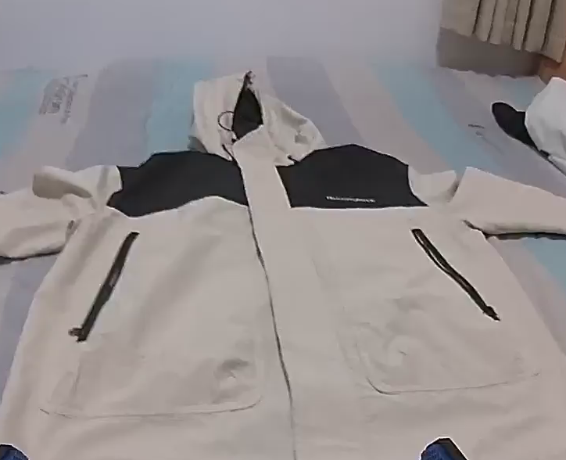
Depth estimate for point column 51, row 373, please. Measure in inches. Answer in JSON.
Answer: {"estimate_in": 14.9}
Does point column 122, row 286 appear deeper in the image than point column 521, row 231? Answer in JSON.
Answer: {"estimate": false}
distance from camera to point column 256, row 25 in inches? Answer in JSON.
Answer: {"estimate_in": 52.0}
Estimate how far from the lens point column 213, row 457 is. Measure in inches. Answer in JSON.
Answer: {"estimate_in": 13.2}
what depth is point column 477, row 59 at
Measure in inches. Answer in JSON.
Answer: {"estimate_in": 58.3}
